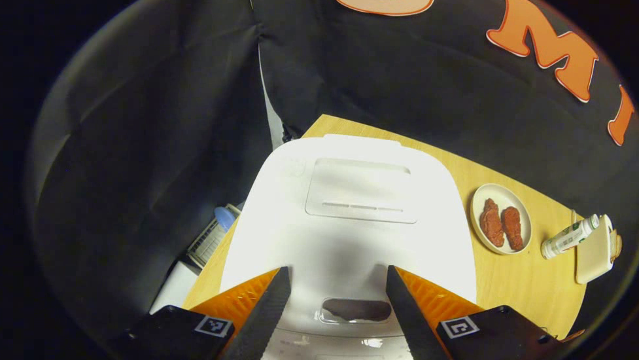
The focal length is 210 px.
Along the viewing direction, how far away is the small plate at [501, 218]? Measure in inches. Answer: 13.1 inches
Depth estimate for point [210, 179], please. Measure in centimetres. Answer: 75.1 centimetres
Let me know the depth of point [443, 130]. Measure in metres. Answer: 0.534 metres
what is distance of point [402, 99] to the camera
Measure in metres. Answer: 0.546 metres
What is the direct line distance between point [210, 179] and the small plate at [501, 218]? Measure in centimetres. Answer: 94.5 centimetres
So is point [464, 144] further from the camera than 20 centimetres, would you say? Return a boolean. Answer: True
